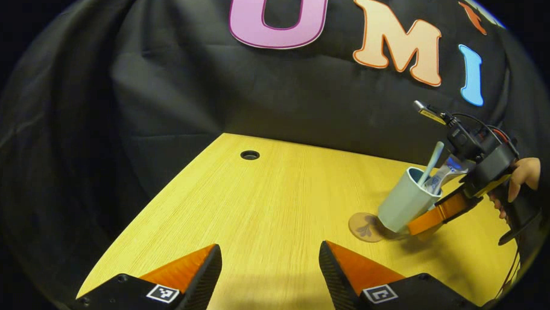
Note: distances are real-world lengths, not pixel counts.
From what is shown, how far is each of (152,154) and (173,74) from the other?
1.203 ft

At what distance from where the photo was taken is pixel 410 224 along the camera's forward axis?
230 millimetres

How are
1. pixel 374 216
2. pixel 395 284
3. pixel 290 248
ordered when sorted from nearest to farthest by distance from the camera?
pixel 395 284 < pixel 290 248 < pixel 374 216

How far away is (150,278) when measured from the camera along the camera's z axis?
0.230 feet

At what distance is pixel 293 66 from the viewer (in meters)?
0.49

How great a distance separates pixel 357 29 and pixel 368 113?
301 millimetres

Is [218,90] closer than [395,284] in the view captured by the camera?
No

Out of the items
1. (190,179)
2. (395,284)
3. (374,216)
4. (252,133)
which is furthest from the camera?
(252,133)

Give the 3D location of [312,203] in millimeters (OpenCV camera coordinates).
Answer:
(78, 114, 381)

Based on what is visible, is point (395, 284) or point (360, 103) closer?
point (395, 284)

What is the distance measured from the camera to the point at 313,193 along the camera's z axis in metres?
0.41

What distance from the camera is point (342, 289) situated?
7.7 cm

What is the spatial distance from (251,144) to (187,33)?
45.8 cm

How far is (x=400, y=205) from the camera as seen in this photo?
0.845 ft

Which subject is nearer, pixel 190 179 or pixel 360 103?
pixel 190 179

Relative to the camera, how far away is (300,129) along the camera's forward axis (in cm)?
60.0

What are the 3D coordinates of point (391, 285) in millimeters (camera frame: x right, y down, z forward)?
(60, 74, 63)

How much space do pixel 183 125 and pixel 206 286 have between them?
2.029 feet

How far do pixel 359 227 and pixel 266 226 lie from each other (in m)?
0.18

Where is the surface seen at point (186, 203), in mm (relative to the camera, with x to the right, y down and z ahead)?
(-175, 106, 341)

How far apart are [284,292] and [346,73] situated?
588mm

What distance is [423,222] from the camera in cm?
20.7

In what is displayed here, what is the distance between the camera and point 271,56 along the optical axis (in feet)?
1.56
